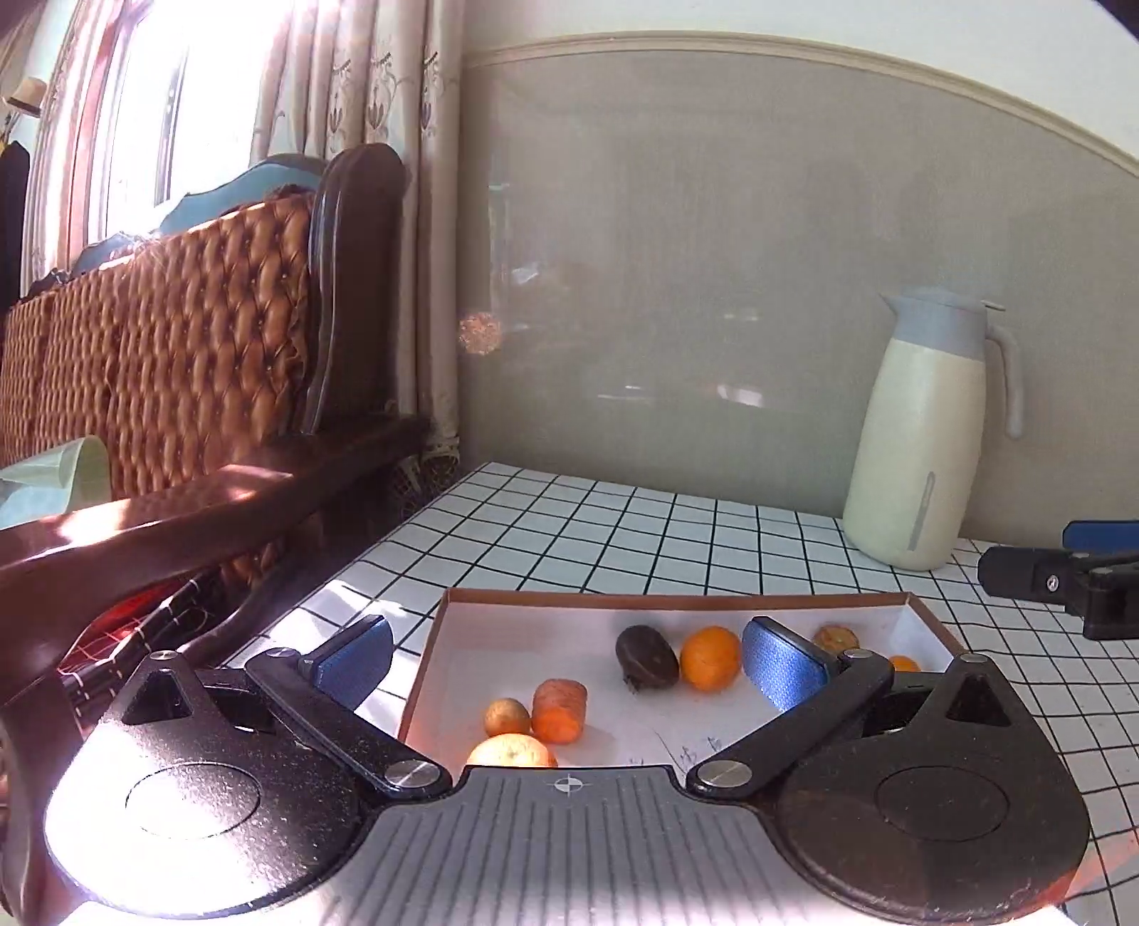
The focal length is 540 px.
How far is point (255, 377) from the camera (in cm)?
50.7
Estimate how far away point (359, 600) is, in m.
0.37
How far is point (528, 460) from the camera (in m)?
0.69
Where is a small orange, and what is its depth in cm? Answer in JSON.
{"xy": [710, 654], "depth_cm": 29.3}
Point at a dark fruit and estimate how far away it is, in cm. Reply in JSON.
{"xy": [646, 657], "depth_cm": 29.8}
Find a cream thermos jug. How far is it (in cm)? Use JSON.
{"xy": [919, 448], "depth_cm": 41.2}
